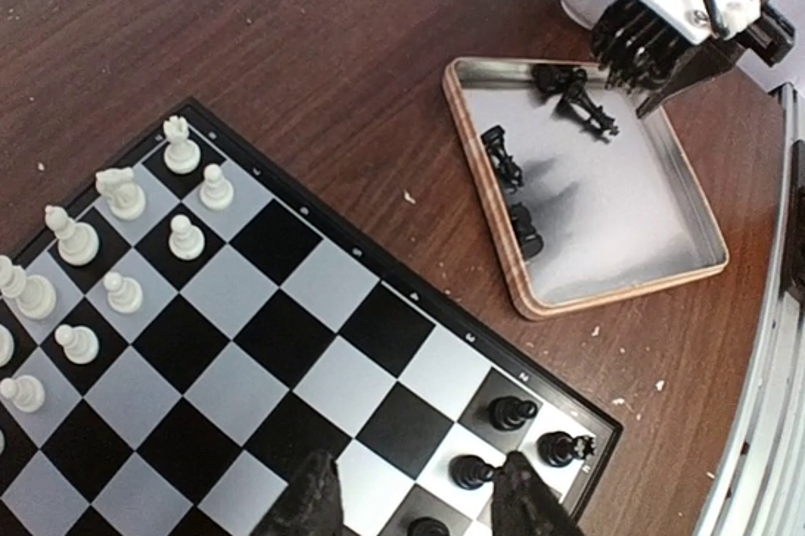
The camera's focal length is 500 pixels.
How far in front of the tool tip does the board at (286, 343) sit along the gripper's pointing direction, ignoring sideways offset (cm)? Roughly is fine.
I'd say 10 cm.

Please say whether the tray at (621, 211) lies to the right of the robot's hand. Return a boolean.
True

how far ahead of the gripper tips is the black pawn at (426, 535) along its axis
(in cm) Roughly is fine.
About 4 cm.

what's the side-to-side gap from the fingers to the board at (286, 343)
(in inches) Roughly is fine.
From here, 2 in left.

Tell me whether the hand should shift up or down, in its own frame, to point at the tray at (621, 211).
It's down.

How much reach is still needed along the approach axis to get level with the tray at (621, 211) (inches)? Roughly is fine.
Around 8 in forward.

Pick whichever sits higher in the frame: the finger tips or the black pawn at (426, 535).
The finger tips are higher in the frame.

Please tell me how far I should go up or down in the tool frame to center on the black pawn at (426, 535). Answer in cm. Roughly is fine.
Go 10 cm down.

